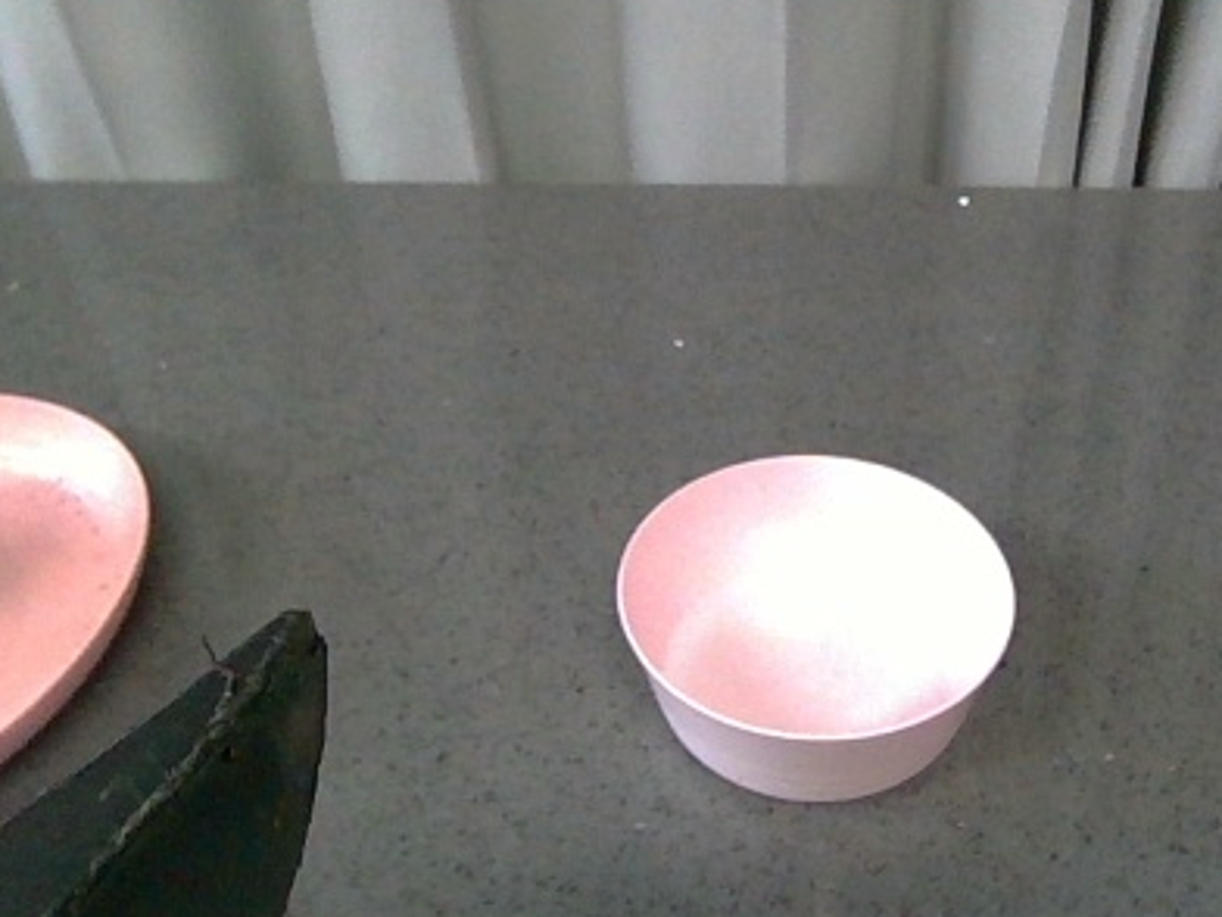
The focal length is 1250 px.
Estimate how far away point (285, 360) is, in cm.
56.5
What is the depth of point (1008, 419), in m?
0.527
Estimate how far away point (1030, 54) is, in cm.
66.2
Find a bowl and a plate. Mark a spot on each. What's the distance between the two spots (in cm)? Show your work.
Bowl: pixel (815, 628), depth ≈ 42.4 cm
Plate: pixel (1, 575), depth ≈ 43.7 cm
Difference across the image ≈ 28.8 cm
Depth difference = 43.7 − 42.4 = 1.3 cm
Total distance = √(difference across the image² + depth difference²) = √(28.8² + 1.3²) = 28.8 cm
